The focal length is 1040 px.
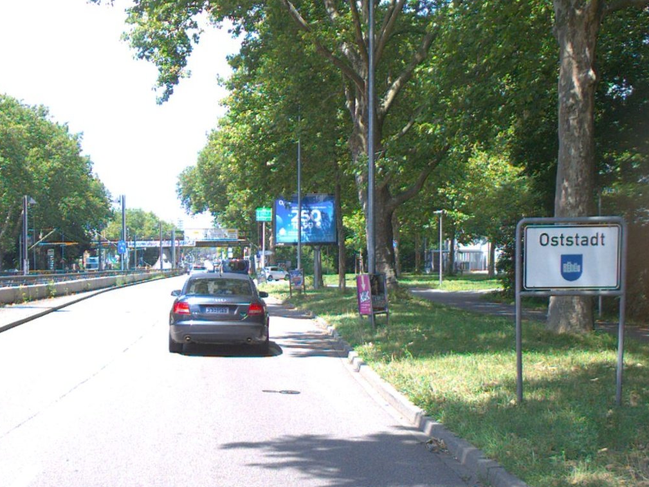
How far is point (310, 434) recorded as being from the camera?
9.94 meters

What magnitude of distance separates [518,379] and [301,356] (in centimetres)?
706

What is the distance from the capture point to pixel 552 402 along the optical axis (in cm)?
1049

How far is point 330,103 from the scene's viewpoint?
47.1m

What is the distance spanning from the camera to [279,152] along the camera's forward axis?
50970 millimetres

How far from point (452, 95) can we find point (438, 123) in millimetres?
6112

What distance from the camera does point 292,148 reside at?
50.7 meters

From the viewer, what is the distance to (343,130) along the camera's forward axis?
160 feet

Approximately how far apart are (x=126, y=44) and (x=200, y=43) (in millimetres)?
2306

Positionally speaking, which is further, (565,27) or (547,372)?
(565,27)

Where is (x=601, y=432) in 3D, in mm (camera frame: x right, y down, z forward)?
(2231, 1459, 8555)

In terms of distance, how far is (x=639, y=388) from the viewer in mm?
11528

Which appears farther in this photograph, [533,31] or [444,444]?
[533,31]

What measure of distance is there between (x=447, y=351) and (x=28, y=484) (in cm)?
1043

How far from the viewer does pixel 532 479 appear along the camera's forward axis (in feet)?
24.0

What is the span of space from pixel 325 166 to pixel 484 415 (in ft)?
143

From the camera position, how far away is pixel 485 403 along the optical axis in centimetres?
1074

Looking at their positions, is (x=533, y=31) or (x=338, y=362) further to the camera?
(x=533, y=31)

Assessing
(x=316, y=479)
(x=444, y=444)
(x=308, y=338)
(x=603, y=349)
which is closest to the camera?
(x=316, y=479)

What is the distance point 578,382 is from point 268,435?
432cm

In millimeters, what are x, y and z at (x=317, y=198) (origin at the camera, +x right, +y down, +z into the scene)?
(-437, -2453, 59224)

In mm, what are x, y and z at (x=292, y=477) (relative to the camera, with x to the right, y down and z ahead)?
(-242, 1684, 7836)

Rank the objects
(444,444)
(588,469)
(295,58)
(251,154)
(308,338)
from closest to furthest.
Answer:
(588,469) < (444,444) < (308,338) < (295,58) < (251,154)
